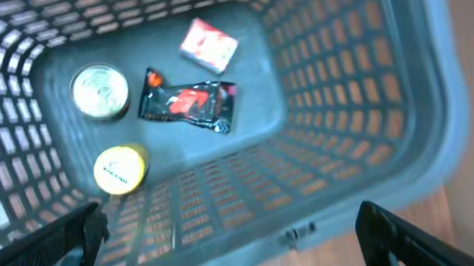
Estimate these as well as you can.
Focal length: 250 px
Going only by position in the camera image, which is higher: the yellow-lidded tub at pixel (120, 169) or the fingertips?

the yellow-lidded tub at pixel (120, 169)

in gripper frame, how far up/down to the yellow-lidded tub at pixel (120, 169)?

down 0.108m

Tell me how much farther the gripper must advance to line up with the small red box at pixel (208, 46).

0.319m

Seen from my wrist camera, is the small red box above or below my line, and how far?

up 0.015m

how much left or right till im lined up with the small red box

left 0.033m

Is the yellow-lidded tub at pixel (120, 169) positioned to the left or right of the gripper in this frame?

left

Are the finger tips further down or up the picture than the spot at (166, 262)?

up

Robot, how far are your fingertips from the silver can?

0.325m

